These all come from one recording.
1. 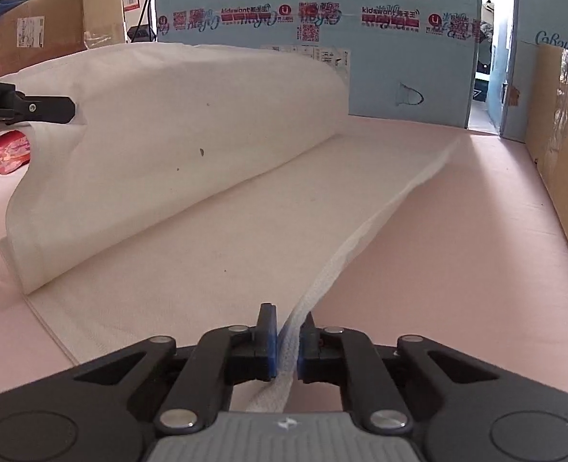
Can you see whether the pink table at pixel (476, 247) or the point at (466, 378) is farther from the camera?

The farther one is the pink table at pixel (476, 247).

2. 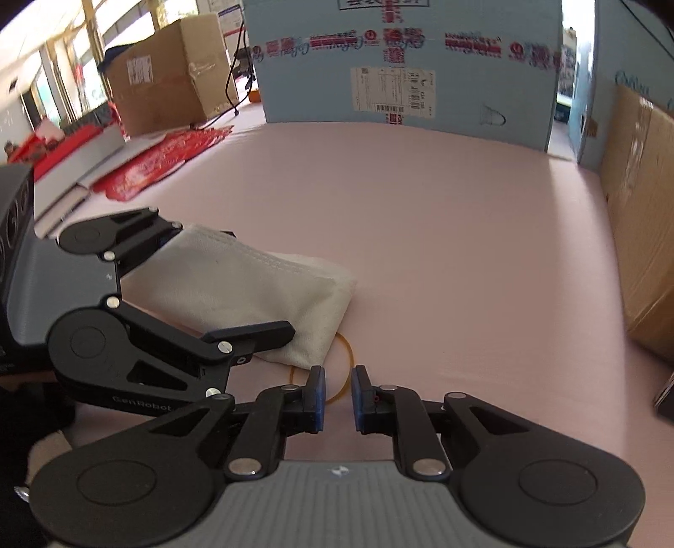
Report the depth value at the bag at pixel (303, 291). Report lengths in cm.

It's 18.6cm away.

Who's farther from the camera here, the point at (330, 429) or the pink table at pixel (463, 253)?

The pink table at pixel (463, 253), by depth.

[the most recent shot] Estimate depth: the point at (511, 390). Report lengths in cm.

Looks like 15.1cm.

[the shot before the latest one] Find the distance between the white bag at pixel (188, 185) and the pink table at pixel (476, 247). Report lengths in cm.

Looks like 20.2cm.

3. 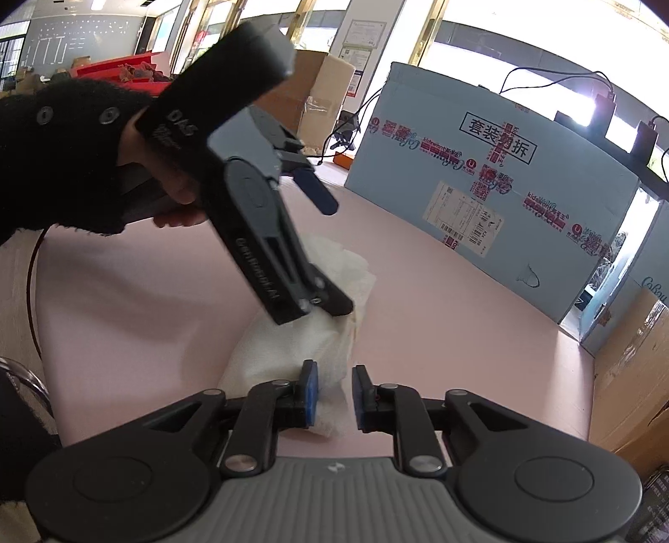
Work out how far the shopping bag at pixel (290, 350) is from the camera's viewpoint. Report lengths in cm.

15.3cm.

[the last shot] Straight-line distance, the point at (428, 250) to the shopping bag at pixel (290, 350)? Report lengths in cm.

Best guess: 34.4cm.

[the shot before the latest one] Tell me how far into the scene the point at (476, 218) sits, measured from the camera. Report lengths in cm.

It's roughly 24.9cm from the lens.

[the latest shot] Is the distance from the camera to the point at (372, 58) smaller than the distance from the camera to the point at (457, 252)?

No

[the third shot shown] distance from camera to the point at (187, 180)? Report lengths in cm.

15.0cm from the camera.

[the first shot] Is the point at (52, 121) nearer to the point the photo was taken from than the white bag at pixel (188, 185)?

Yes

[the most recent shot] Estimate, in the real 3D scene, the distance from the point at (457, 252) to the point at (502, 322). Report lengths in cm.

18.5cm

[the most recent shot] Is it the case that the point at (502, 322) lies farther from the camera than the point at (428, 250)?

No

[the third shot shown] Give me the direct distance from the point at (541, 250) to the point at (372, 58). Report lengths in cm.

roughly 198.4cm

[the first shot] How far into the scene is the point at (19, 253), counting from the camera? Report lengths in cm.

The depth is 16.1cm.

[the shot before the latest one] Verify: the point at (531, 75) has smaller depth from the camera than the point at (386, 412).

No

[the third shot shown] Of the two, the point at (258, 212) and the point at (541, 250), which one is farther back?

I'd go with the point at (541, 250).

